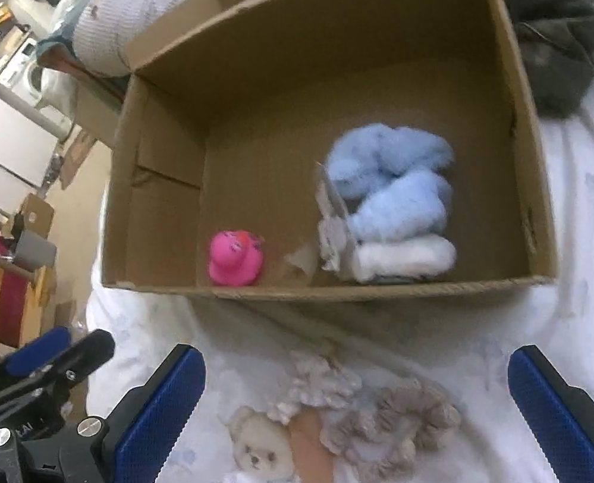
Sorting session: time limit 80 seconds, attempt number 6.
Q: For this image, determine the depth of the printed teddy bear at x=260, y=481.
A: Roughly 8.3in
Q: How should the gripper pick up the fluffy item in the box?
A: Close the fingers gently around its soft body and lift it straight up so it clears the box walls.
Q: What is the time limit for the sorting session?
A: 80 seconds
Q: What's the as-the-crow-flies distance from pixel x=546, y=134 to pixel x=354, y=358?
A: Roughly 8.3in
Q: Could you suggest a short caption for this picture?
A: Robot gripper beside a box of toys
Q: Estimate depth: pixel x=405, y=13.
A: Roughly 7.9in
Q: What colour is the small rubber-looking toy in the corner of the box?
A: It is bright pink.
Q: How far apart, point to point, are the printed teddy bear at x=260, y=481 and pixel x=187, y=163?
A: Roughly 10.7in
